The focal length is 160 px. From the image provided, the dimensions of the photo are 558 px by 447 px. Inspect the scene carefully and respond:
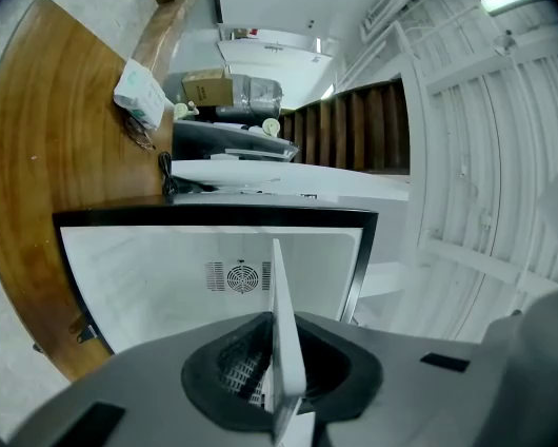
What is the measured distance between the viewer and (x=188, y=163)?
3.651 feet

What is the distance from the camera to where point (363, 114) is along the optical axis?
6.361 feet

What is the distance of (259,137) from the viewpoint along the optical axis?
3.493ft

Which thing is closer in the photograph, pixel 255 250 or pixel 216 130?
pixel 255 250

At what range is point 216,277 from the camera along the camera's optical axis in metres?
0.394

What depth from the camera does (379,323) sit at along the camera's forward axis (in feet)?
5.559

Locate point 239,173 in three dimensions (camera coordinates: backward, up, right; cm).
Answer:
(-122.5, 40.3, -31.2)

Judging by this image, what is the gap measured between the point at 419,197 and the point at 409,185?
0.197 meters

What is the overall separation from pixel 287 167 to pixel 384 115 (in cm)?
177.2

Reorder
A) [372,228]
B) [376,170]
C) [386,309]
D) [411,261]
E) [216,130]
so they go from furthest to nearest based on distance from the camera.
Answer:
[376,170] → [386,309] → [411,261] → [216,130] → [372,228]

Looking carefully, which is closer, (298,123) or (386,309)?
(386,309)

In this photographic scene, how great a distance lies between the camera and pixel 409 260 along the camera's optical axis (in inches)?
56.18

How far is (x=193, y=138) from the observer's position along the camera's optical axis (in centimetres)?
115.8

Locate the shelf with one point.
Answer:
[282,327]

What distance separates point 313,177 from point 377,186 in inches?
27.17

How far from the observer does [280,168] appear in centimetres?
123.6

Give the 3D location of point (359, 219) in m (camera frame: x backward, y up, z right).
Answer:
(-0.185, 0.006, 0.099)

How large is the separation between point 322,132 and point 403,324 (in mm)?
3000
